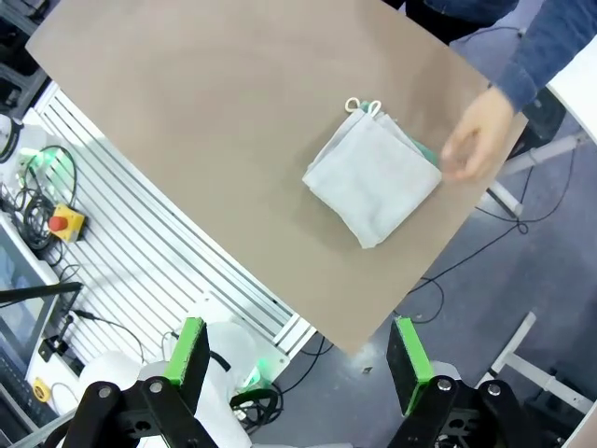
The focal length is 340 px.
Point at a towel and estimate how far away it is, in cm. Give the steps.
Pixel: (369, 175)
Edges: (332, 138), (408, 214)
Apparent size = √((408 − 332)² + (214 − 138)²) = 107 px
Real size ≈ 17.8 cm
Depth = focal length × real size ÷ apparent size = 340 × 17.8 ÷ 107 = 56.6 cm
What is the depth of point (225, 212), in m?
0.59
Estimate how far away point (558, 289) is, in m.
1.39
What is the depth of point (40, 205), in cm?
72.8
